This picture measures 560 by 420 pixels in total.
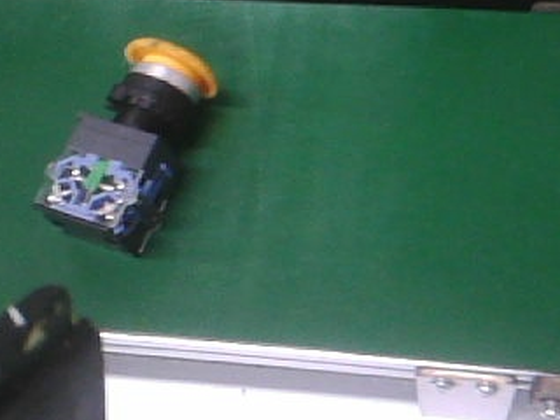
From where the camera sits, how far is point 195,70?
0.329 metres

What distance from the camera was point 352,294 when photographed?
0.307 m

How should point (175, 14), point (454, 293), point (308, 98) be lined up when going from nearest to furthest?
point (454, 293) → point (308, 98) → point (175, 14)

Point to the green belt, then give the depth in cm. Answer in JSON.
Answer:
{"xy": [405, 181], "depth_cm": 32.1}

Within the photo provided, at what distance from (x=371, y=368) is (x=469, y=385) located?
3.4cm

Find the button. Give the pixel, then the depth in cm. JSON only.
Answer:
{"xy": [126, 153], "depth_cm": 30.2}

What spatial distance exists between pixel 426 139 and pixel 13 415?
25.1cm

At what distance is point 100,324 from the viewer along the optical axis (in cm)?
31.6

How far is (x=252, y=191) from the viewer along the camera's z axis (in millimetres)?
328

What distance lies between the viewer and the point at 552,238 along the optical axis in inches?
11.97

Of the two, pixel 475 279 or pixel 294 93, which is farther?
pixel 294 93

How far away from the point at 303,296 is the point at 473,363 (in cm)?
6.2

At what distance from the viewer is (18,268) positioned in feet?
1.081

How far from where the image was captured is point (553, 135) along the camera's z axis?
1.051 feet

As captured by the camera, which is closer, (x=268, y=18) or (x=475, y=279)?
(x=475, y=279)

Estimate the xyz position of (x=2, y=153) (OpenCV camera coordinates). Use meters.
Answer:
(-0.109, -0.023, 0.351)

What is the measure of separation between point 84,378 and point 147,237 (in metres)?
0.207

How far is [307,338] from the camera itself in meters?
0.303

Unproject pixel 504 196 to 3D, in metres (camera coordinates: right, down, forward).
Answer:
(0.082, -0.005, 0.313)
